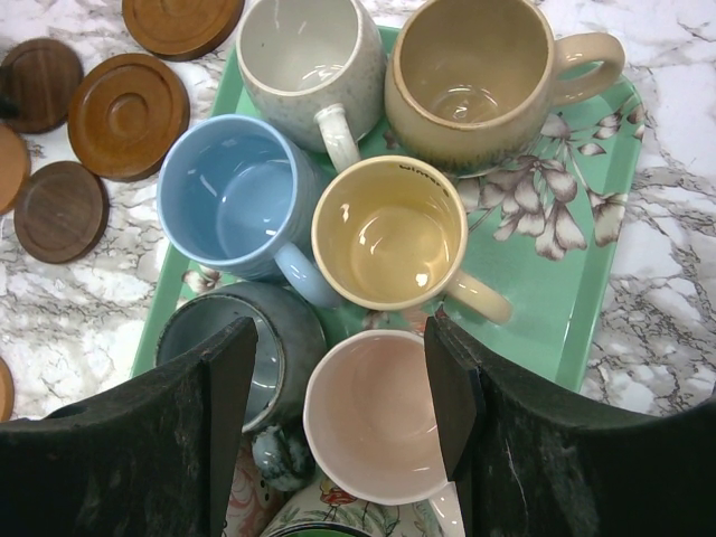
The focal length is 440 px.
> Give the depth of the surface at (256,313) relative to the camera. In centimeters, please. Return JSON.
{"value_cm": 26.3}
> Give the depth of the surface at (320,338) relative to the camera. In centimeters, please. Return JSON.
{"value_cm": 28.2}
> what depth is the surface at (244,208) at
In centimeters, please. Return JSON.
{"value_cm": 33.7}
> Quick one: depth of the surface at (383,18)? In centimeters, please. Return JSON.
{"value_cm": 34.8}
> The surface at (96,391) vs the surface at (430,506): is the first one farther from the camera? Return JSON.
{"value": true}
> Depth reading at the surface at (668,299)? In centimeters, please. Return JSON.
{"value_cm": 29.2}
